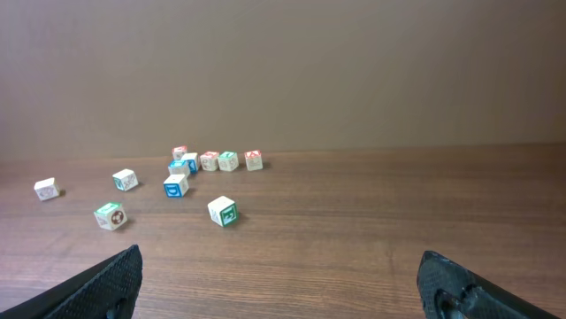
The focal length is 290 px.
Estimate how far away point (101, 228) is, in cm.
44.7
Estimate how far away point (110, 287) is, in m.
0.08
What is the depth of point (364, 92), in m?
0.56
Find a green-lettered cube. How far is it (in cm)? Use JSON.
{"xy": [223, 209], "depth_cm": 41.1}
